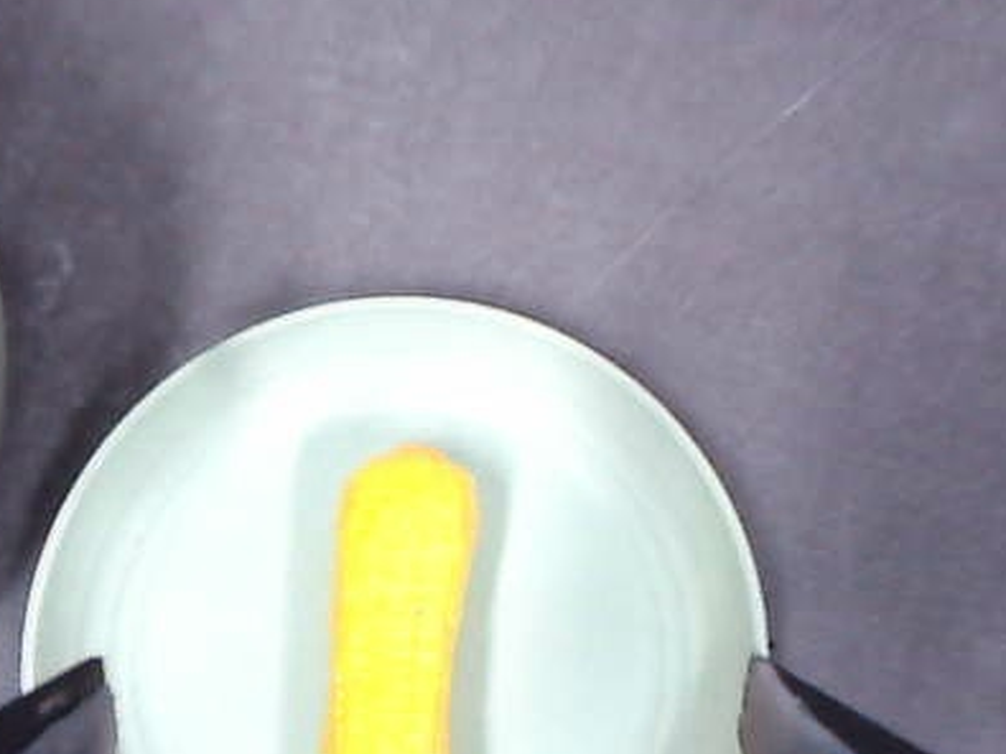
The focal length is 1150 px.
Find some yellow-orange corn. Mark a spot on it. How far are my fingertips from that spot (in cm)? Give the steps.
Where the fingertips would meet: at (429, 687), depth ≈ 13.4 cm
Yellow-orange corn: at (398, 701), depth ≈ 29.0 cm
Forward = object depth − fingertip depth = 29.0 − 13.4 = 15.6 cm
Right of the fingertips ≈ -0.8 cm
Down from the fingertips ≈ 3.4 cm
Total distance = √(forward² + right² + down²) = √(15.6² + (-0.8)² + 3.4²) = 16.0 cm
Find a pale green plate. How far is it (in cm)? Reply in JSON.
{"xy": [169, 508], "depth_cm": 33.6}
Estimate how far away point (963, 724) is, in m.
0.324
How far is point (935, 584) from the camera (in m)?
0.336
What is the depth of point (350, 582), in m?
0.300
